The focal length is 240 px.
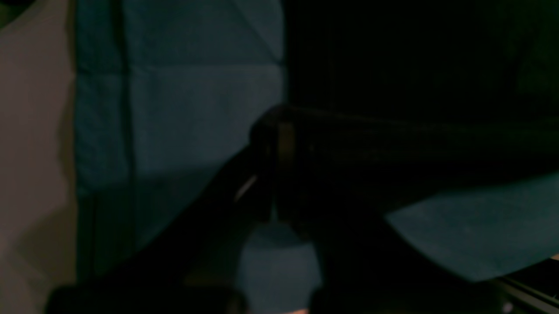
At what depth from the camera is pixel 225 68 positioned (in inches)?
6.65

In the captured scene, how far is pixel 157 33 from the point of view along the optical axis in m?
0.160

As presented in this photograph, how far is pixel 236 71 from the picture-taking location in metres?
0.170

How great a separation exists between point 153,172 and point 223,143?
0.171 ft

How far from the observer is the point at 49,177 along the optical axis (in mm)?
154

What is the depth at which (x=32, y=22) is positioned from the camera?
148 mm

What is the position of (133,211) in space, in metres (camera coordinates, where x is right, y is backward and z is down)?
(-0.103, -0.162, 0.036)

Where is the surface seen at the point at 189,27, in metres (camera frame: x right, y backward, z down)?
(-0.066, -0.164, -0.092)

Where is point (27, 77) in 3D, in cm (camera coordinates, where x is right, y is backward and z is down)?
(-16.5, -14.9, -5.3)

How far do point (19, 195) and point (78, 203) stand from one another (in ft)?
0.120

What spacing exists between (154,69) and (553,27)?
330mm

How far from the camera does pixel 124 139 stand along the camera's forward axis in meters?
0.159

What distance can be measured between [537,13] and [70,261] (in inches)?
16.34

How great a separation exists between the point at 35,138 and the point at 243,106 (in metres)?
0.136

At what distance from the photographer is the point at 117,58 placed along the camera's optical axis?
0.514 feet

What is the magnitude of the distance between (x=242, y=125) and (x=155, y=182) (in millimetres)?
72

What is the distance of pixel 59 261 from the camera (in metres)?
0.156

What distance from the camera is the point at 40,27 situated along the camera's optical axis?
0.489ft
